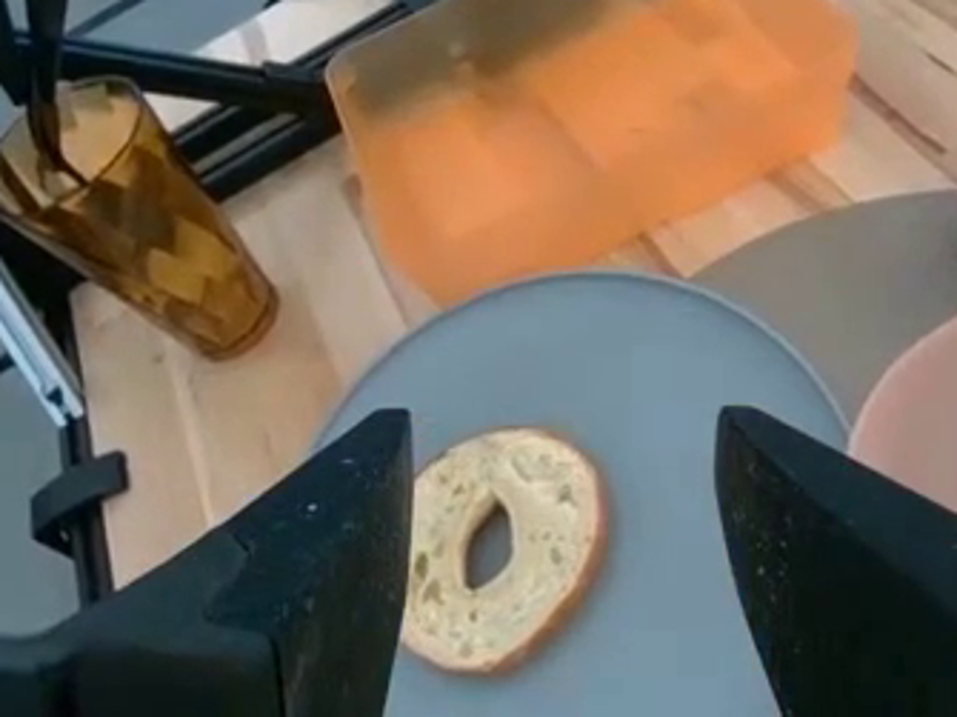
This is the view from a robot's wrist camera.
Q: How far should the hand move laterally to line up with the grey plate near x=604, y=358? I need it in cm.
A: 4.5 centimetres right
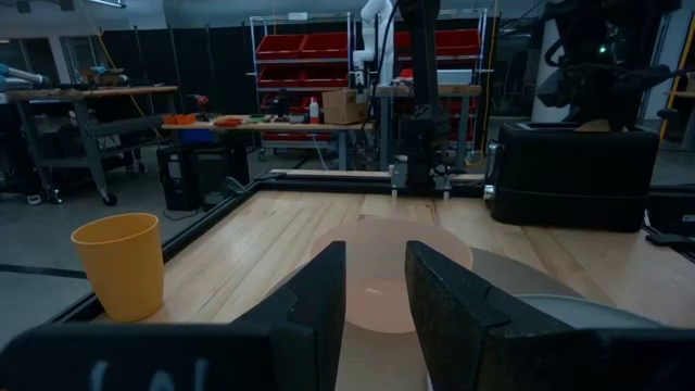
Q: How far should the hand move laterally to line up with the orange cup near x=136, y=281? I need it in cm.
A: 23.6 centimetres left
